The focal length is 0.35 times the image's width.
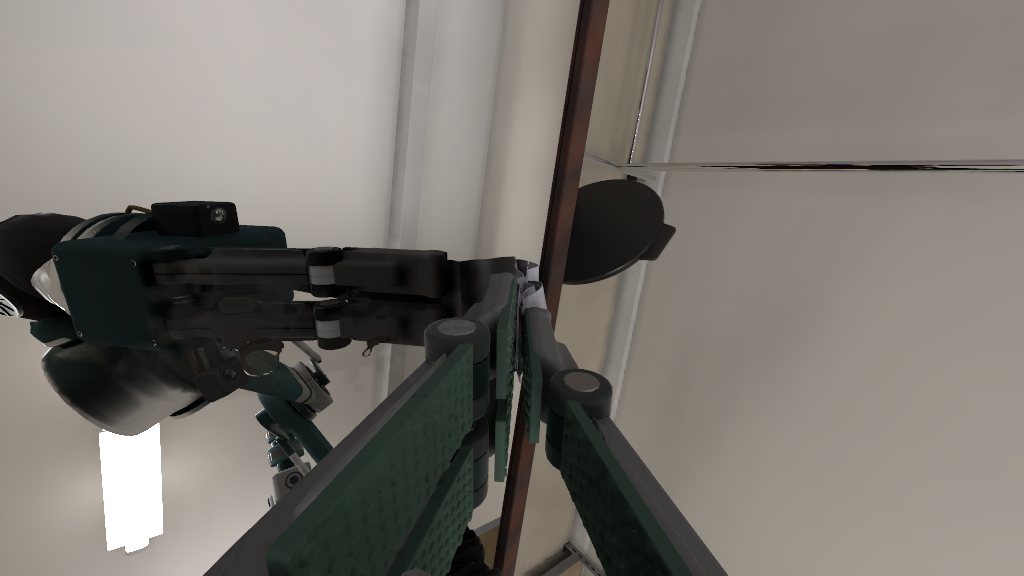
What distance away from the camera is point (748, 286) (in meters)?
1.258

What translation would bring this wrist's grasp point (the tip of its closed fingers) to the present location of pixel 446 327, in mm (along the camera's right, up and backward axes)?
(-23, 16, 58)

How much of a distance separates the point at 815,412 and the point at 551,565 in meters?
1.356

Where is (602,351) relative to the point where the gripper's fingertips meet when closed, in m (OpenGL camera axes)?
(0.387, -0.246, -1.483)

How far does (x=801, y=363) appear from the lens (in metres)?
1.152

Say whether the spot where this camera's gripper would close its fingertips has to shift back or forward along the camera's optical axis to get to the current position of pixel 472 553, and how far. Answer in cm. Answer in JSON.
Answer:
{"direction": "forward", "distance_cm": 7.3}

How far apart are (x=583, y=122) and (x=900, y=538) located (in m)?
1.443

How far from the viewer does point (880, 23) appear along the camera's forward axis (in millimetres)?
1010

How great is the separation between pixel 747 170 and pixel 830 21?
0.556m

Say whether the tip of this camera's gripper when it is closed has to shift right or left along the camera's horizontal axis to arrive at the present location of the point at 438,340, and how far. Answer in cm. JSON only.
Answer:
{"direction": "left", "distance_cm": 2.4}

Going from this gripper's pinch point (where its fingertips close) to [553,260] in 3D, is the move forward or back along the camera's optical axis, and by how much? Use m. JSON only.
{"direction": "forward", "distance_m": 0.065}

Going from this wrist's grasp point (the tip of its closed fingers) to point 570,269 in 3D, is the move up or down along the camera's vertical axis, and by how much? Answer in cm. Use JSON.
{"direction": "up", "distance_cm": 5.9}

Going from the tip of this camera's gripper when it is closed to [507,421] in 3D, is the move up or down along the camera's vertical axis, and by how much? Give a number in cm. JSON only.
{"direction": "down", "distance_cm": 1.8}

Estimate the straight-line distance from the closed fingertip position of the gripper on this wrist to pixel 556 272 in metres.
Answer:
0.082

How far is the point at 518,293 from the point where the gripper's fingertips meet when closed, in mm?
27

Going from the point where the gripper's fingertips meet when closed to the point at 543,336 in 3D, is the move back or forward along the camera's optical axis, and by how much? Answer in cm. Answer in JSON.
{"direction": "back", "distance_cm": 1.9}

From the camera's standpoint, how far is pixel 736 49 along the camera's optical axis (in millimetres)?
1274

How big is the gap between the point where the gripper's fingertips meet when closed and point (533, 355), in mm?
34

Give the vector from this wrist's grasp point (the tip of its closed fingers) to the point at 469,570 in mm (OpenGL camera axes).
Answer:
(-28, -141, -56)

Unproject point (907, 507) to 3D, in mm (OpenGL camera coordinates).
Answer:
(1015, -563, -986)
